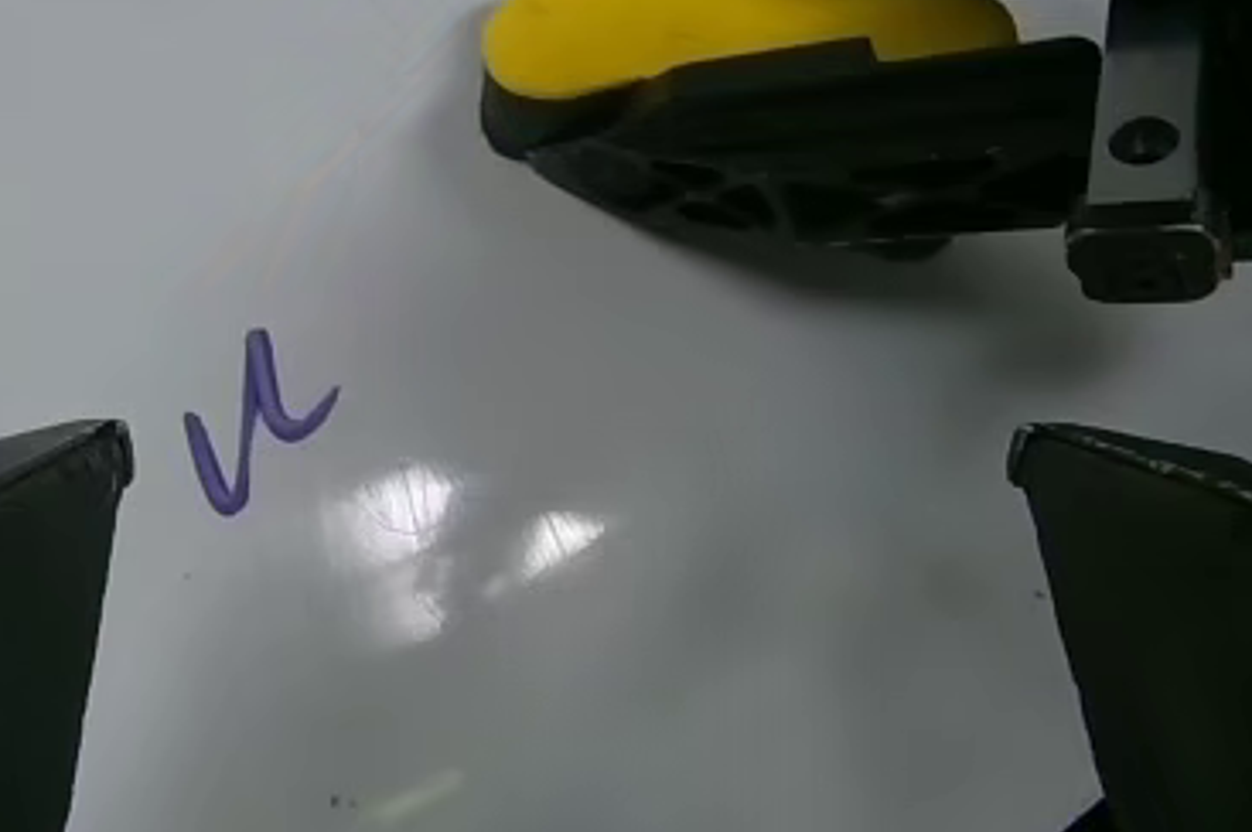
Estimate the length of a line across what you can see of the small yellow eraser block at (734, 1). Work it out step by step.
Physical size ~ 6.2 cm
Edges: (506, 1), (994, 1)
Size in the image = 994 - 506 = 488 px
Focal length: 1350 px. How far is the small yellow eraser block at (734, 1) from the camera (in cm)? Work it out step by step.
Distance = focal length * physical size / size in the image = 1350 * 6.2 / 488 = 17.2 cm
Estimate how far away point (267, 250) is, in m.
0.171
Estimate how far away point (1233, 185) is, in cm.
14.4
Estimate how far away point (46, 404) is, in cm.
15.7
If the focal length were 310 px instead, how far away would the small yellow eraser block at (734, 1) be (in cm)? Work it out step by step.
Distance = focal length * physical size / size in the image = 310 * 6.2 / 488 = 3.9 cm
